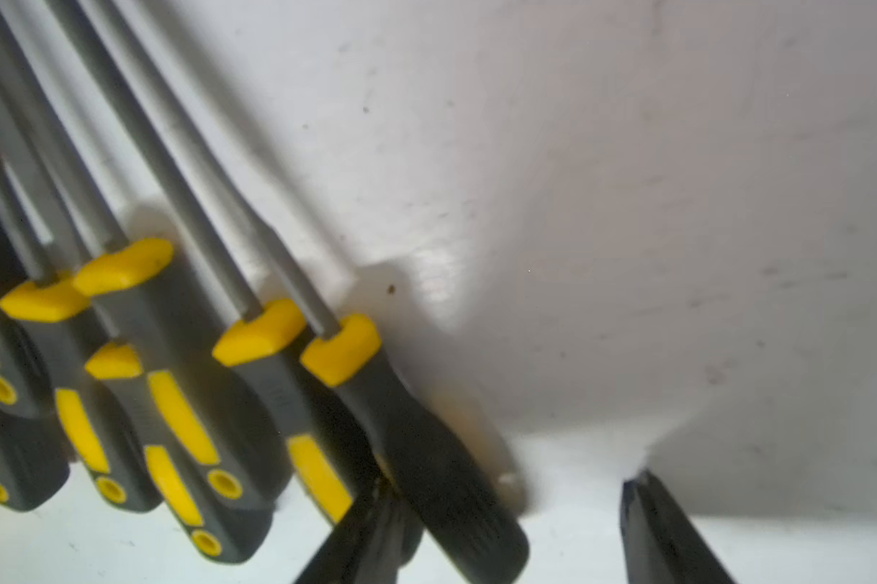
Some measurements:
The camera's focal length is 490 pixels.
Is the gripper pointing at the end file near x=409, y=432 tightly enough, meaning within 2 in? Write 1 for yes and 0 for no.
1
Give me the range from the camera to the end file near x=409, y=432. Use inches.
3.7 in
